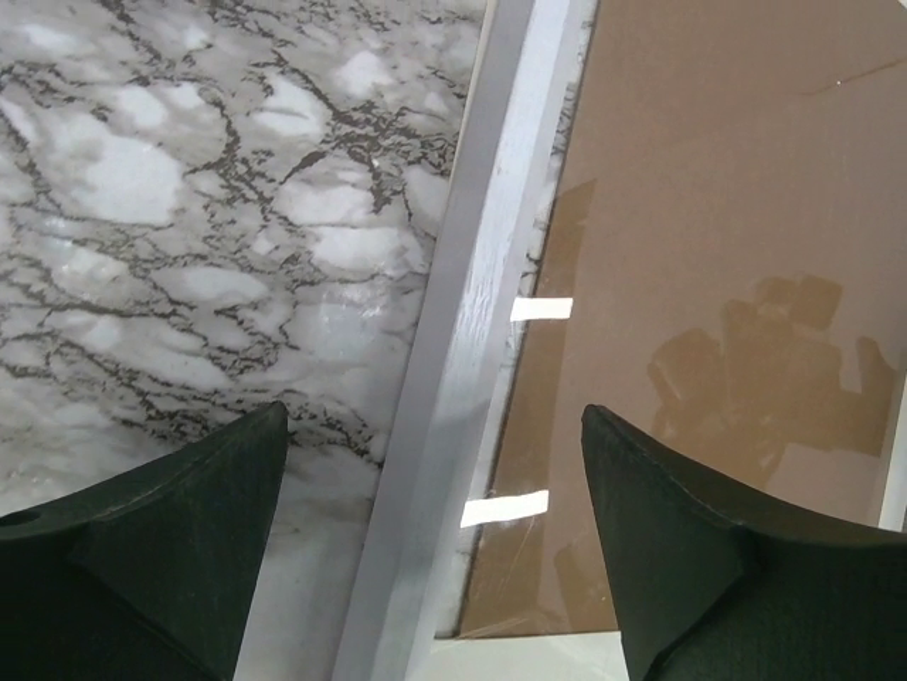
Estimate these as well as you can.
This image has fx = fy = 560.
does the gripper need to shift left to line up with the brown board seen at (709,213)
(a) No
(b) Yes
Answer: (a)
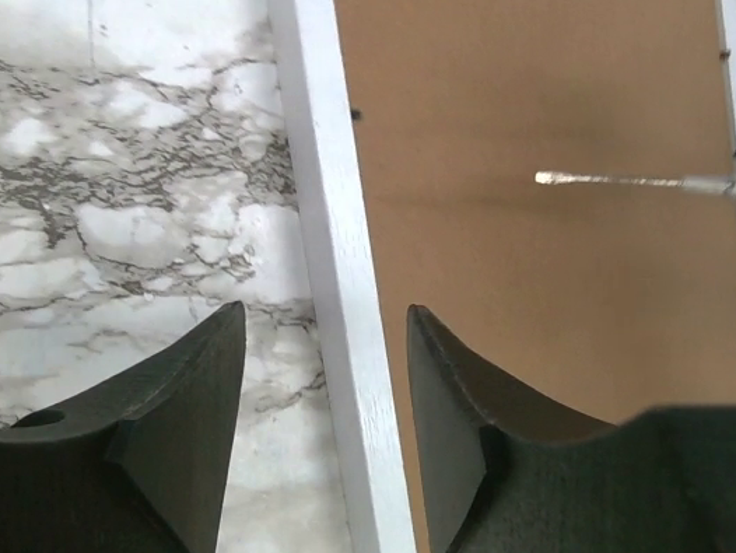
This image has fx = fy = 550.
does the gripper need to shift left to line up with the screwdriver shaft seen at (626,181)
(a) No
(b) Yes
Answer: (a)
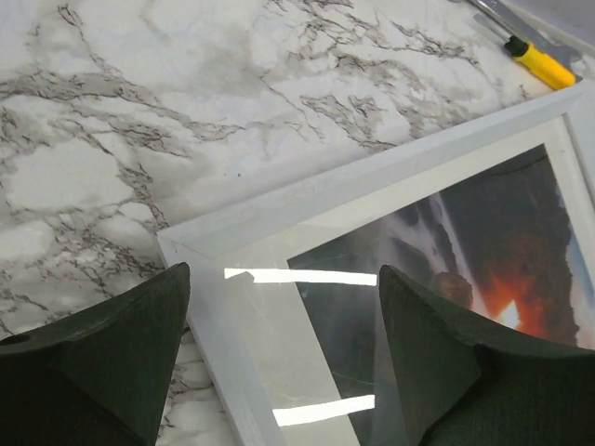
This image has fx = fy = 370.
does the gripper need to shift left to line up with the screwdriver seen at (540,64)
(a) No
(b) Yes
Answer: (a)
